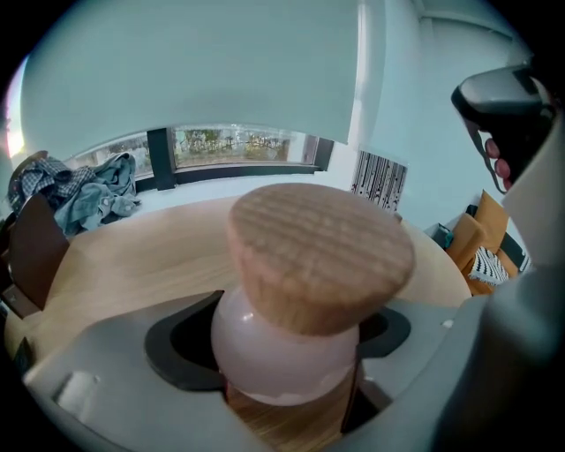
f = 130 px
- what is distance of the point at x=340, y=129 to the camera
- 59.3cm
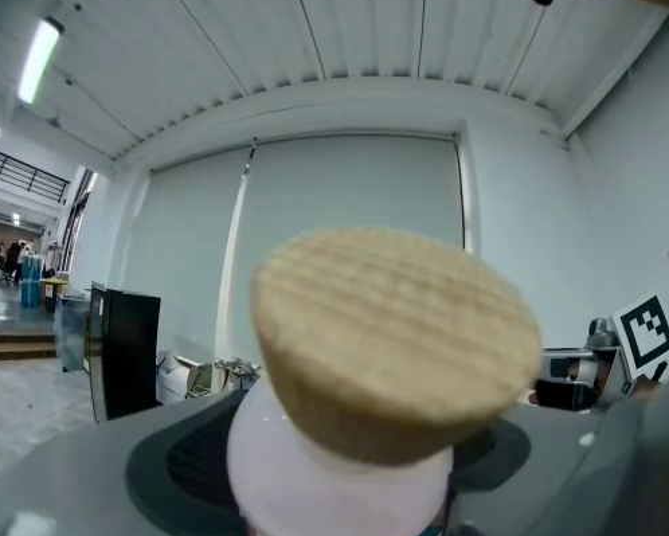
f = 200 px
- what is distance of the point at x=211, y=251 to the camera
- 160.0cm
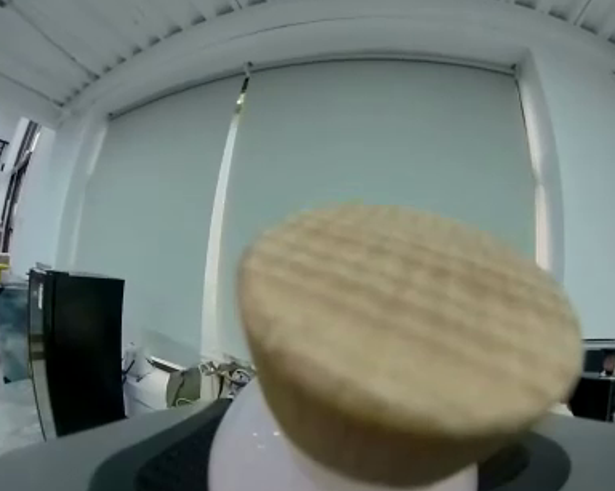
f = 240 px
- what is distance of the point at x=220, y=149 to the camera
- 152.3cm
